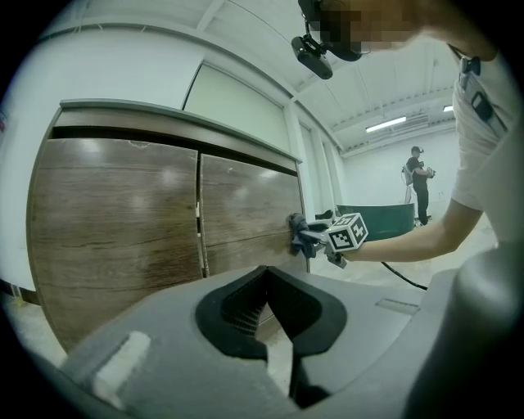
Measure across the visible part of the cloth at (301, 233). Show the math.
Real size ≈ 14.3 cm
Edges: (300, 214), (304, 255)
Size in the image = √((304 − 300)² + (255 − 214)²) = 41 px
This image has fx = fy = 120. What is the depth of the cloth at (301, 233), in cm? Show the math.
Distance = focal length × real size ÷ size in the image = 120 × 14.3 ÷ 41 = 41.9 cm
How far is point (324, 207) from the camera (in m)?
2.375
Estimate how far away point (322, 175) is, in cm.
241.8
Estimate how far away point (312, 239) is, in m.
0.361
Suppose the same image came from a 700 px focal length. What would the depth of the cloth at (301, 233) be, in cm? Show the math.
Distance = focal length × real size ÷ size in the image = 700 × 14.3 ÷ 41 = 244.1 cm
